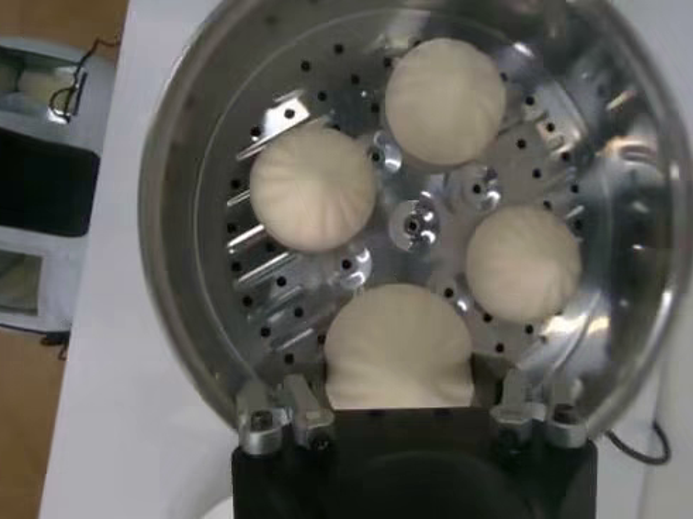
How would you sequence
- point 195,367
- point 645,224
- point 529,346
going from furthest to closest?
1. point 529,346
2. point 645,224
3. point 195,367

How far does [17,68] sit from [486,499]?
4.076 feet

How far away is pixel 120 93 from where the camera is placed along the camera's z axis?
18.09 inches

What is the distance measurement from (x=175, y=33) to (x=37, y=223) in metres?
0.609

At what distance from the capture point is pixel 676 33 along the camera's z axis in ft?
1.563

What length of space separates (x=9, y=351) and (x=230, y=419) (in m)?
1.232

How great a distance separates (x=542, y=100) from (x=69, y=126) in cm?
93.5

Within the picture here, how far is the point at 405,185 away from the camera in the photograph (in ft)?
1.009

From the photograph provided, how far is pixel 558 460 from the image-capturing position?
0.134 metres

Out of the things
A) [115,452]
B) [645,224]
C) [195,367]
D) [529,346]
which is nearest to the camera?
[195,367]

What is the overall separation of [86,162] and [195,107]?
0.786 m

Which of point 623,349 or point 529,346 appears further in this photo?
point 529,346

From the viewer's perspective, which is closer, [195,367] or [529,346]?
[195,367]

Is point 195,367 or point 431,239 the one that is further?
point 431,239

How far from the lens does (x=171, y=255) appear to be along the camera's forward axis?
254mm

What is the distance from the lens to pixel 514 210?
293mm

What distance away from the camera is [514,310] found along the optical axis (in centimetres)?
28.2

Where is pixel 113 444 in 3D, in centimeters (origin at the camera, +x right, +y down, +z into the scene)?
(-21.9, 17.5, 45.4)

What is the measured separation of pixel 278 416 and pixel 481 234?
0.625 ft

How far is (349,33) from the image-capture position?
302 mm

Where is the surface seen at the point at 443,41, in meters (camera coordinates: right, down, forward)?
(0.058, -0.128, 0.270)

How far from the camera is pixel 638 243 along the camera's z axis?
0.880ft

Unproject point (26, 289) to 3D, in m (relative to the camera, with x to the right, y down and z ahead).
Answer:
(-0.678, 0.065, 1.044)
